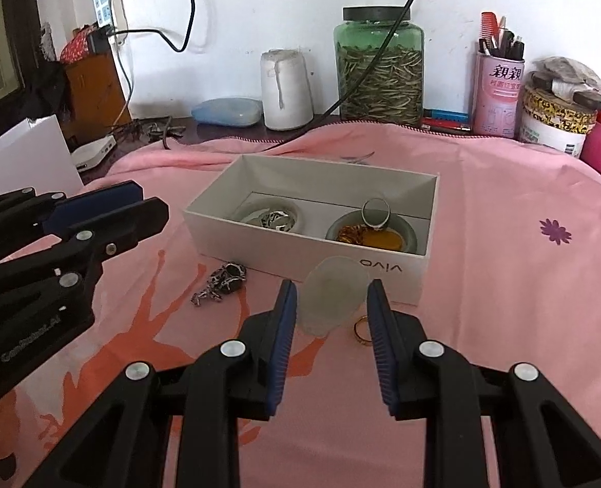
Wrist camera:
> At what distance from the camera does the spot at [487, 350] appear, in m? Leave out the unit.
0.162
> Please compare the spot at [86, 85] and the spot at [451, 67] and say which is nearer to the camera.
spot at [451, 67]
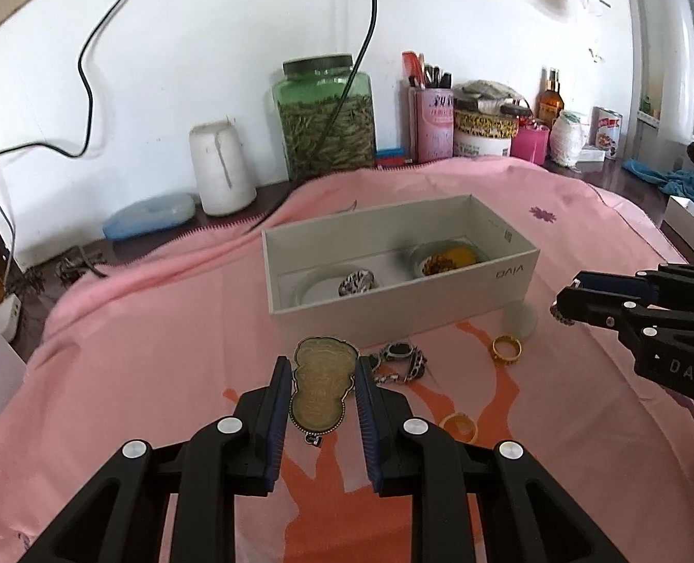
> At what distance from the camera does the spot at [343, 142] appear, in m? Leave out the unit.
0.352
> Please compare the spot at [419, 306] and the spot at [220, 85] and say which is nearer to the camera.
spot at [419, 306]
